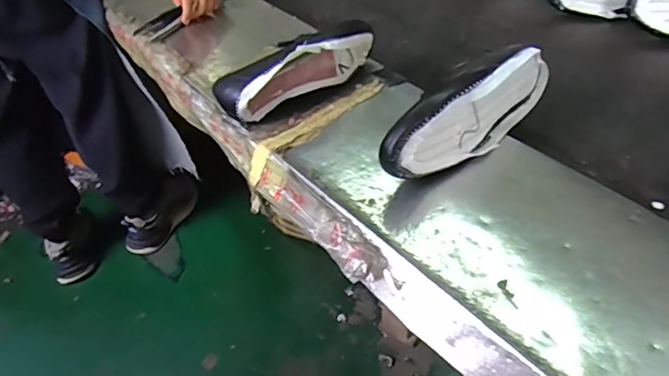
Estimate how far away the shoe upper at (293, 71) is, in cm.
64.6
